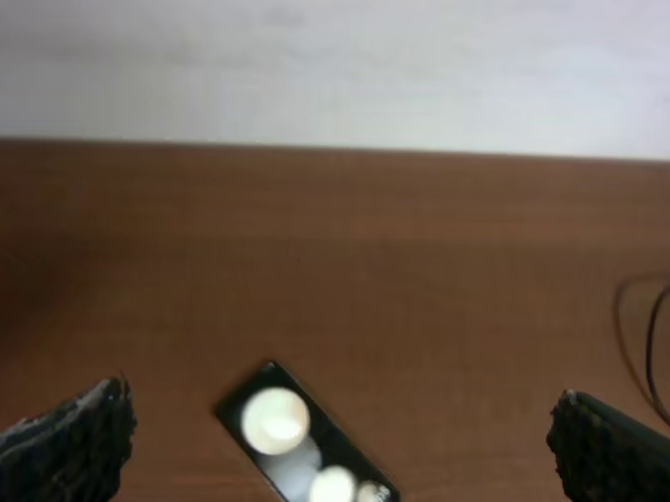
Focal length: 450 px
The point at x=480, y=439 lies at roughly 39 centimetres from the camera.
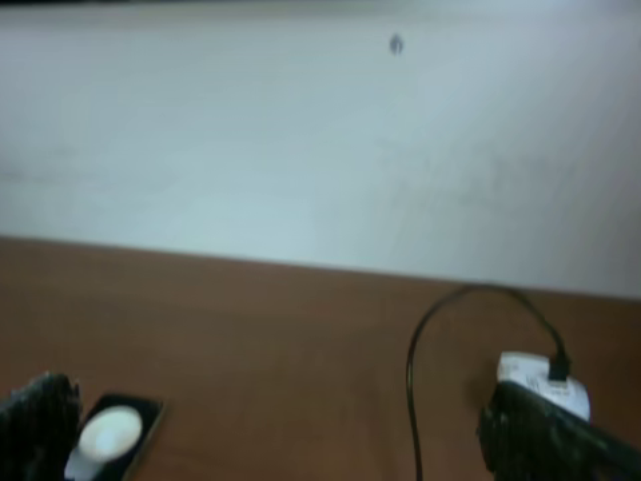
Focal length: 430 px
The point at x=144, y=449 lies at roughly 39 centimetres from the camera.
